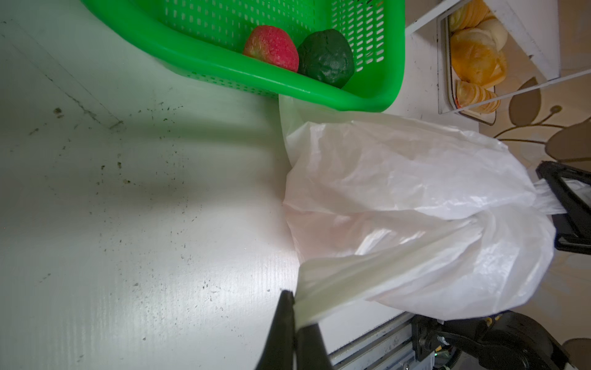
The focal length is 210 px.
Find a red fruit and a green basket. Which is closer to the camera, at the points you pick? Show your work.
Red fruit: at (269, 47), depth ≈ 18.1 cm
Green basket: at (370, 21), depth ≈ 23.3 cm
Comparison: 18.1 < 23.3
Answer: red fruit
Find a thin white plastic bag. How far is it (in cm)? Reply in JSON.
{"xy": [386, 185], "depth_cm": 11.8}
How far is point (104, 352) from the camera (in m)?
0.161
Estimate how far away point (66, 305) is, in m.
0.151
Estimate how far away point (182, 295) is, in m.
0.190
